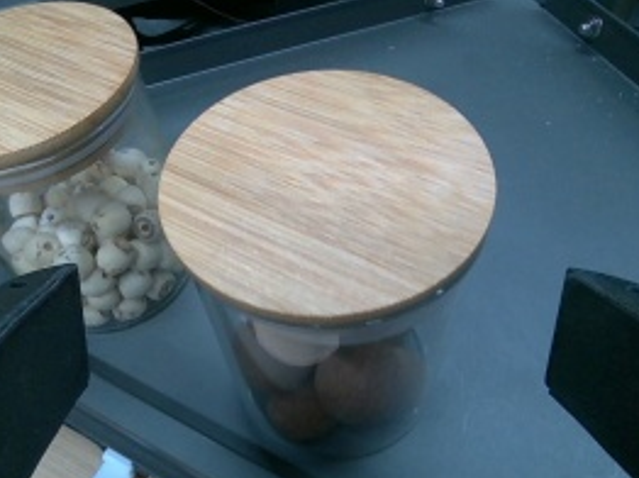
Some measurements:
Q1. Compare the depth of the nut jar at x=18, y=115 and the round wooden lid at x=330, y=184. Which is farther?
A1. the nut jar

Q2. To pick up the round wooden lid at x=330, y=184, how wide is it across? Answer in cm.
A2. 6.5 cm

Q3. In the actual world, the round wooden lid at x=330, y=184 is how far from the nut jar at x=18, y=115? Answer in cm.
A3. 7.7 cm

